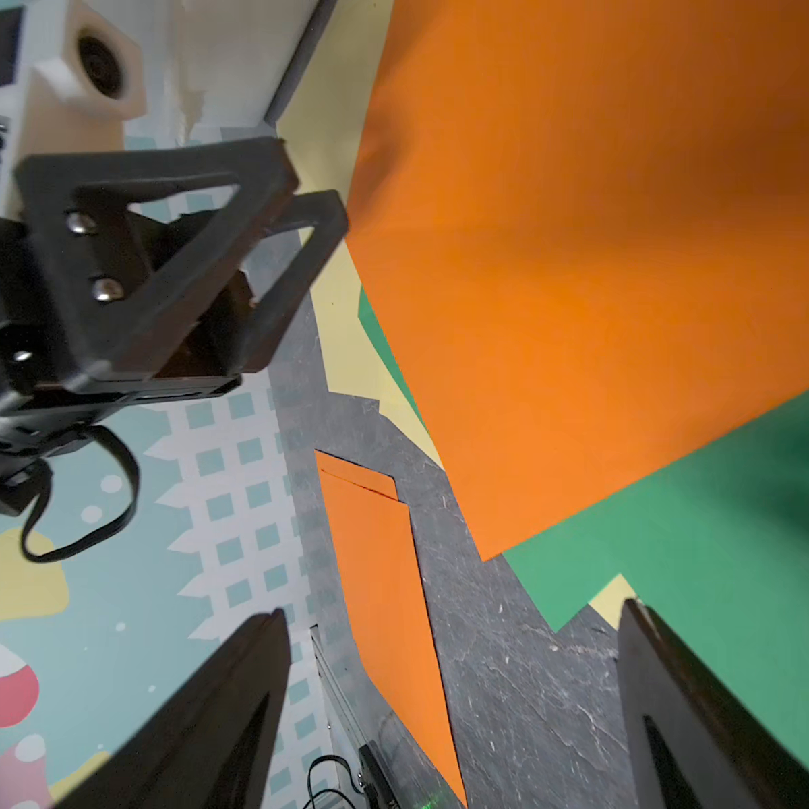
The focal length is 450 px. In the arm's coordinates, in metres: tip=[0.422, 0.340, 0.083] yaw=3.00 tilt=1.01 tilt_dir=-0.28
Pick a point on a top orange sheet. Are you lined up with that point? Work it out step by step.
Top orange sheet: at (672, 200)
Going straight down, the gripper lands at: (651, 535)
Gap right in the image ~ -0.008 m (as if seen from straight overhead; perspective puts the point's pixel right of the landing spot)
Gap up in the image ~ 0.084 m
Image right, in the arm's axes = (cos(yaw), sin(yaw)) = (cos(3.00), sin(3.00)) = (-0.990, 0.141)
Image up, in the arm's axes = (-sin(yaw), cos(yaw)) = (-0.141, -0.990)
Move = gap right * image right + gap up * image up = -0.008 * (-0.990, 0.141) + 0.084 * (-0.141, -0.990) = (-0.004, -0.084) m
Target = tip + move = (0.422, 0.340) + (-0.004, -0.084) = (0.418, 0.256) m
Distance to move = sqrt((-0.004)**2 + (-0.084)**2) = 0.084 m
Lined up (within 0.02 m)? 0.084 >= 0.02, so no
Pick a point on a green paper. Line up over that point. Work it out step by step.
Green paper: at (371, 324)
Going straight down, the gripper lands at: (651, 535)
Gap right in the image ~ -0.183 m
Gap up in the image ~ 0.024 m
Image right, in the arm's axes = (cos(yaw), sin(yaw)) = (cos(3.00), sin(3.00)) = (-0.990, 0.141)
Image up, in the arm's axes = (-sin(yaw), cos(yaw)) = (-0.141, -0.990)
Move = gap right * image right + gap up * image up = -0.183 * (-0.990, 0.141) + 0.024 * (-0.141, -0.990) = (0.178, -0.050) m
Target = tip + move = (0.422, 0.340) + (0.178, -0.050) = (0.600, 0.290) m
Distance to move = sqrt(0.178**2 + (-0.050)**2) = 0.185 m
Lined up before the move (within 0.02 m)? 0.185 >= 0.02, so no
